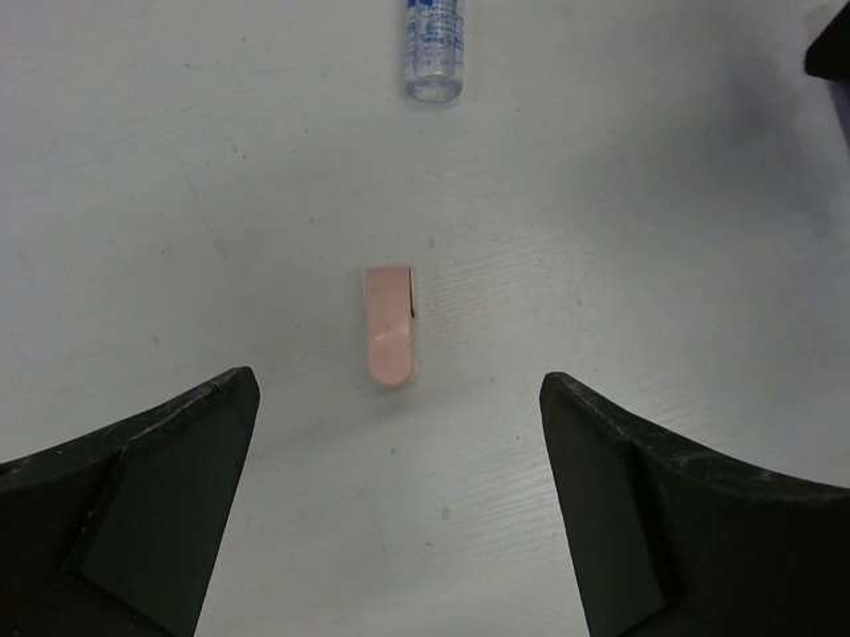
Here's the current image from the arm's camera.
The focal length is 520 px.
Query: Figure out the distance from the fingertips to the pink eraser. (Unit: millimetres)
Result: Something like 112 mm.
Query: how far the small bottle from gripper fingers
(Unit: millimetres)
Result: Around 226 mm, I'd say.
